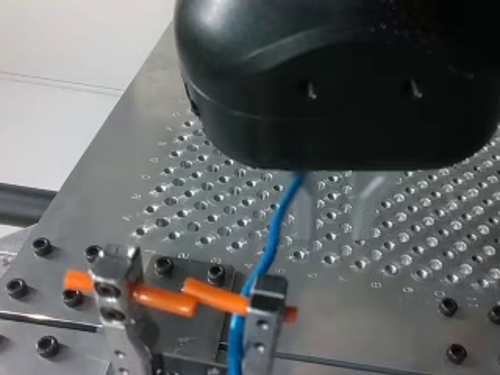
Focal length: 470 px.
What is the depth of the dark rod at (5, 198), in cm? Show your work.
Real span: about 2.8 cm
Endpoints: (2, 224), (8, 185)
Span in pixels = sqrt((8 - 2)^2 + (224 - 185)^2) = 39 px
Depth = focal length * real span / span in pixels = 470 * 2.8 / 39 = 33.7 cm
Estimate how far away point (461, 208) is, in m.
0.358
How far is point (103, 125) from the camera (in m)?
0.370
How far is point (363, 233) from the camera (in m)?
0.324
